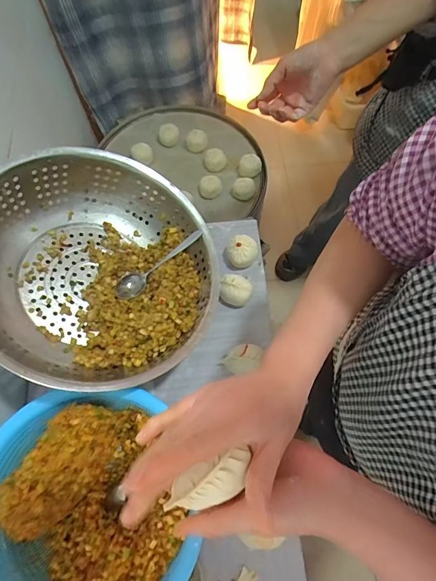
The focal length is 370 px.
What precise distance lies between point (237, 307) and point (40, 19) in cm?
100.0

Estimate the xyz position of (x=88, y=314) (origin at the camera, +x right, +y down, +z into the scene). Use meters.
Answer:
(-0.225, 0.041, 0.635)

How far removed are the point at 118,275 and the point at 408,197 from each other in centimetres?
52.4

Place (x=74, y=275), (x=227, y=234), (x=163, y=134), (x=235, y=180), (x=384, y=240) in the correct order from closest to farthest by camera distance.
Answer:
(x=384, y=240), (x=74, y=275), (x=227, y=234), (x=235, y=180), (x=163, y=134)

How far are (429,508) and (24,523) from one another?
1.615 feet

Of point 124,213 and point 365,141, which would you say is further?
point 365,141

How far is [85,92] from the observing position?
1235 mm

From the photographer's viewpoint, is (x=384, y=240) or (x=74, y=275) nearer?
(x=384, y=240)

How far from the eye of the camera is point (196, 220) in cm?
68.4

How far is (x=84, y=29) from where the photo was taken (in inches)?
43.17

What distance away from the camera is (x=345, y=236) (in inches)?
15.95

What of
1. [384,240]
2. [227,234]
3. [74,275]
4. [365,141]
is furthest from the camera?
[365,141]

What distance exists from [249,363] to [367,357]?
0.945 feet

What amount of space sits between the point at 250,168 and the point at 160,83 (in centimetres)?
48.4

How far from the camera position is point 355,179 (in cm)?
101.3

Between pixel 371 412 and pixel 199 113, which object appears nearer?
pixel 371 412

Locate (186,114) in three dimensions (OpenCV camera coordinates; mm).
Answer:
(-111, -622, 1292)

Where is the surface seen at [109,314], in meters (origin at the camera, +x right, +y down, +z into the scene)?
(-0.187, 0.042, 0.632)

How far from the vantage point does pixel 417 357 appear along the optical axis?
308mm

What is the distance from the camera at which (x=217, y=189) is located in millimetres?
1109

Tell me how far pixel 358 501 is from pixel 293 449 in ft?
0.197

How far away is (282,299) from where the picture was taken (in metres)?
1.555

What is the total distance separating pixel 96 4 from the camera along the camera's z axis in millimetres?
1033
